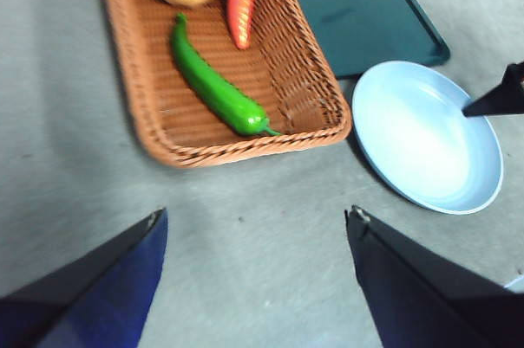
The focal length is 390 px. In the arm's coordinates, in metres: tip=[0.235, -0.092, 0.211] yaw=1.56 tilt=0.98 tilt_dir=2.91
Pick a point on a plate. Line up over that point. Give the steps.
Plate: at (426, 136)
Where the gripper would land: (175, 320)
Offset right in the image ≈ 0.278 m
Offset up in the image ≈ 0.218 m
Image right, in the arm's axes = (cos(yaw), sin(yaw)) = (cos(1.56), sin(1.56)) = (0.011, 1.000)
Image up, in the arm's axes = (-sin(yaw), cos(yaw)) = (-1.000, 0.011)
Move = offset right * image right + offset up * image up = 0.278 * (0.011, 1.000) + 0.218 * (-1.000, 0.011) = (-0.215, 0.280) m
Target = tip + move = (0.235, -0.092) + (-0.215, 0.280) = (0.020, 0.188) m
Distance to move = sqrt((-0.215)^2 + 0.280^2) = 0.353 m
Lined up already (within 0.02 m)? 0.353 >= 0.02, so no
